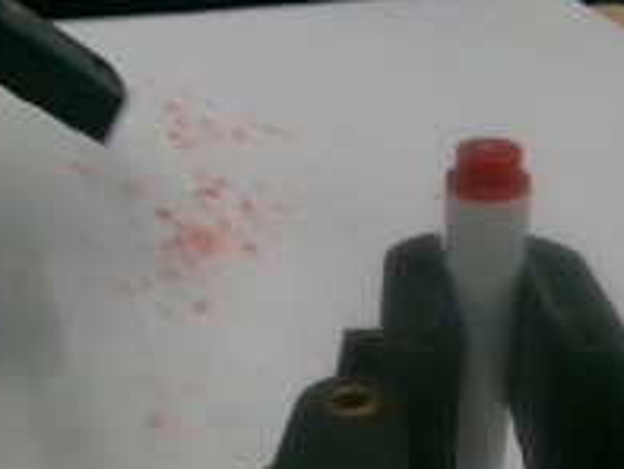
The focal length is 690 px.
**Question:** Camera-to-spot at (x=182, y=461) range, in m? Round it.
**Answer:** 0.18

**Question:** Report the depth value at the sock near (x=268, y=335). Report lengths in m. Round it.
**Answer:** not visible

